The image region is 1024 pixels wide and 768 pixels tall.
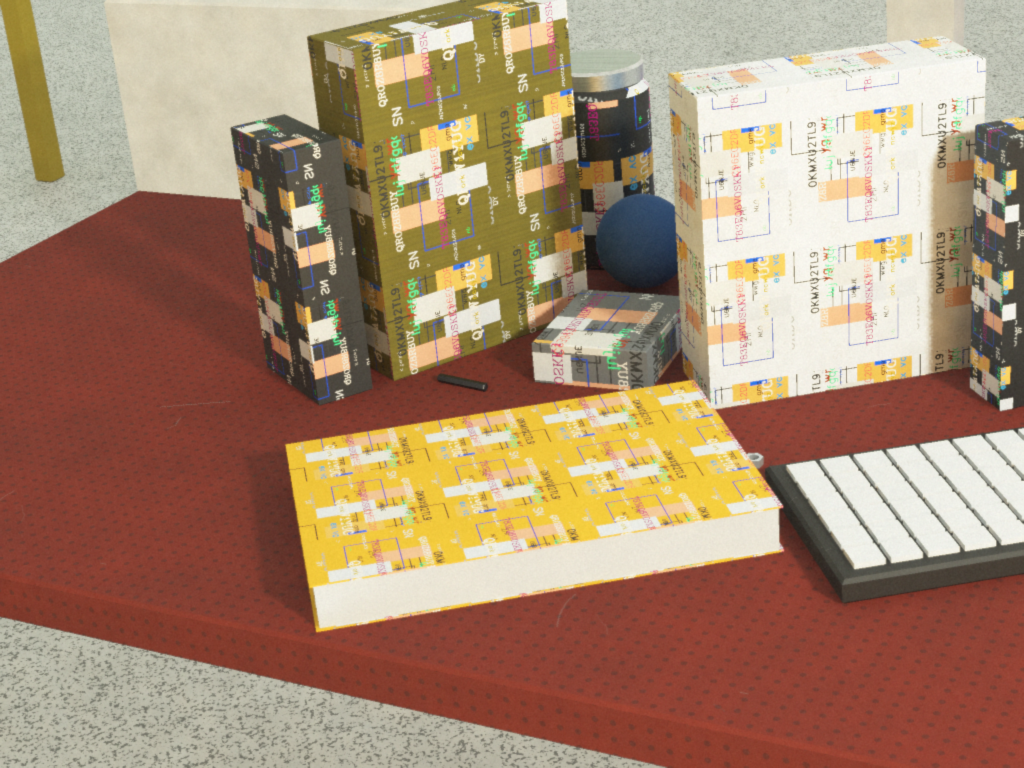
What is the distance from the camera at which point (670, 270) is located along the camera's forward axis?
4.148 ft

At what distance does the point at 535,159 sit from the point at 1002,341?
32.8 cm

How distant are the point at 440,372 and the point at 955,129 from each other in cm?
36.1

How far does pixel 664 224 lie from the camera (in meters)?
1.25

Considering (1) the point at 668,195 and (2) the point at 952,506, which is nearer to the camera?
(2) the point at 952,506

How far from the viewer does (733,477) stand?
961 mm

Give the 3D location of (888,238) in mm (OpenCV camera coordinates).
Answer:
(224, -86, 1076)

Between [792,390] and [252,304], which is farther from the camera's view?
[252,304]

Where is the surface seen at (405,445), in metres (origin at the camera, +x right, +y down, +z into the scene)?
(-0.061, 0.035, 1.030)

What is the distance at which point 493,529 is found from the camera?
93.2 cm

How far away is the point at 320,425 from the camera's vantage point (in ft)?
3.70

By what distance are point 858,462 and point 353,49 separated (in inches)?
15.30

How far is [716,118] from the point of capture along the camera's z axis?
1.02 m

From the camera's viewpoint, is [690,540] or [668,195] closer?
[690,540]

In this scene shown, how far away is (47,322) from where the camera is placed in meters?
1.33

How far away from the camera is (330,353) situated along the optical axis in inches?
45.09

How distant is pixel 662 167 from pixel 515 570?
112.64 inches
